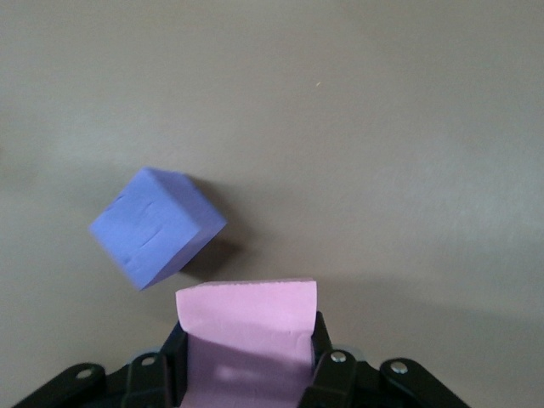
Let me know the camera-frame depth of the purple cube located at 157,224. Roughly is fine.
~21 centimeters
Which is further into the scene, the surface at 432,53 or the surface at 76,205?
The surface at 76,205
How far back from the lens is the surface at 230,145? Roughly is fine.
~27 centimeters
